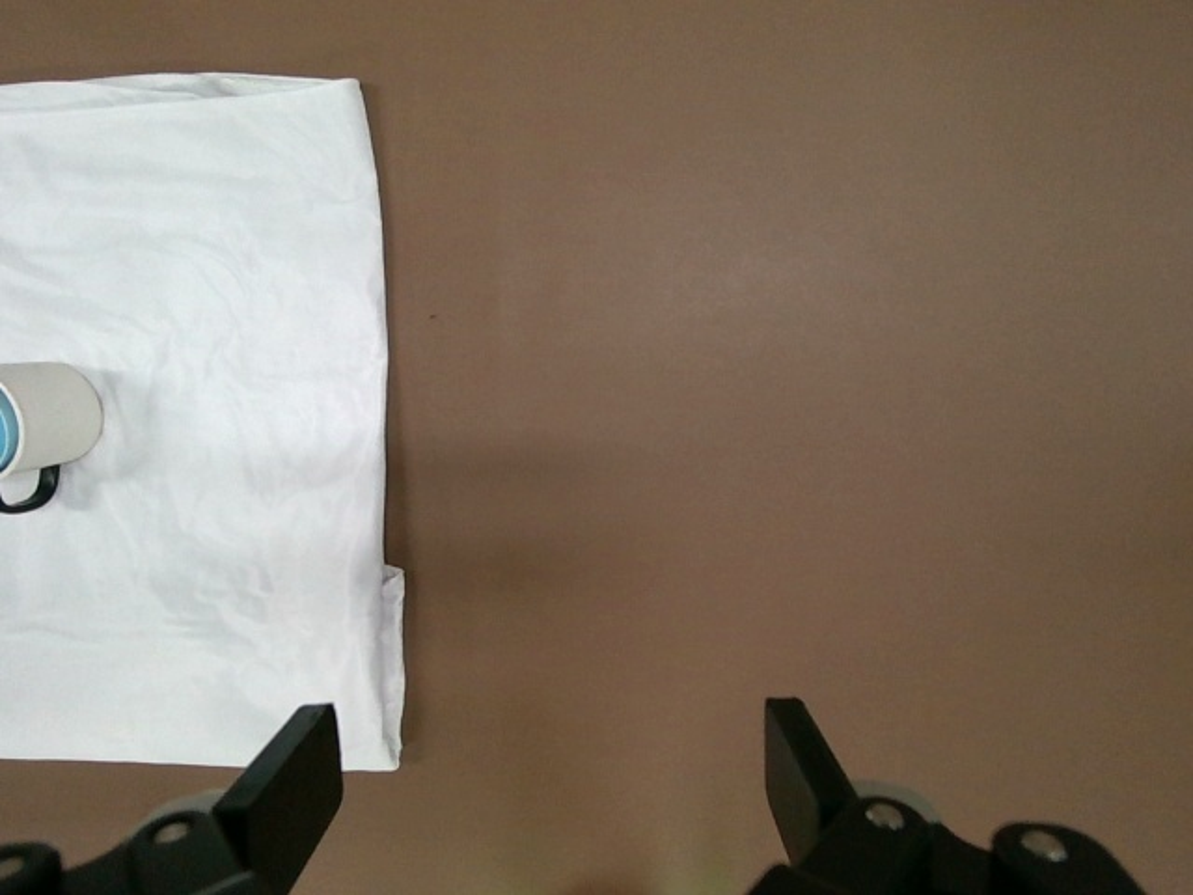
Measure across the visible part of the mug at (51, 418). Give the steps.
Physical span ≈ 11.7 cm
Edges: (51, 362), (51, 496)
Span in the image = 496 − 362 = 134 px
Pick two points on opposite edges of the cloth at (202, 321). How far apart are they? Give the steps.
Physical span ≈ 60.2 cm
Edges: (202, 75), (202, 763)
Span in the image = 763 − 75 = 688 px
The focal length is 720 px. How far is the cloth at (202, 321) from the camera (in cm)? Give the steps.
Distance = focal length × physical span / span in the image = 720 × 60.2 / 688 = 63.0 cm
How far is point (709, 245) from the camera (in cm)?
60.1
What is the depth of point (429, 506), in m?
0.639
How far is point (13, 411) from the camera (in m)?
0.532
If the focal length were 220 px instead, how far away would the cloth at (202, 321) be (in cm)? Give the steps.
Distance = focal length × physical span / span in the image = 220 × 60.2 / 688 = 19.2 cm
